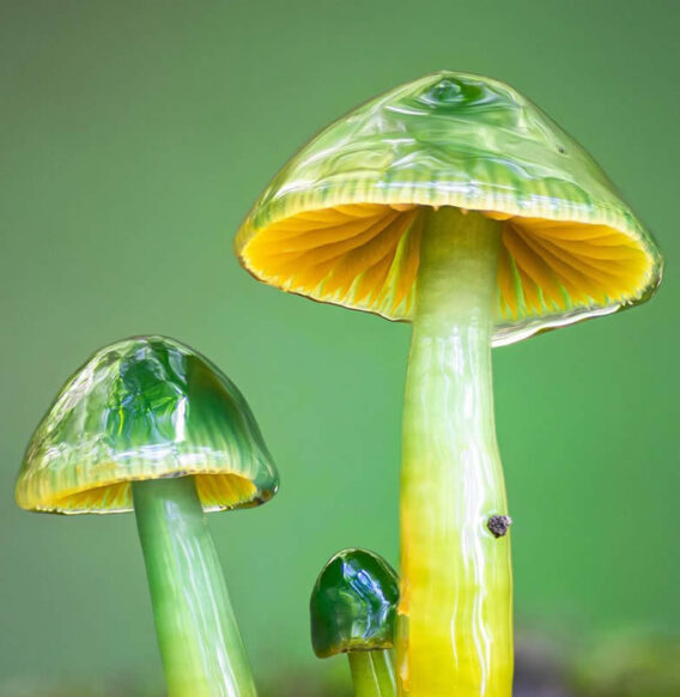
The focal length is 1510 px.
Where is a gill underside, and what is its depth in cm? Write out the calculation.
Pixel: (393, 261)
Opposite edges: (242, 250), (648, 272)
Apparent size = √((648 − 242)² + (272 − 250)²) = 407 px
Real size ≈ 2.6 cm
Depth = focal length × real size ÷ apparent size = 1510 × 2.6 ÷ 407 = 9.6 cm
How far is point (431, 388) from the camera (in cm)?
8.9
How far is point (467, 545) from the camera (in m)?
0.085
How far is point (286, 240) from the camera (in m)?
0.093
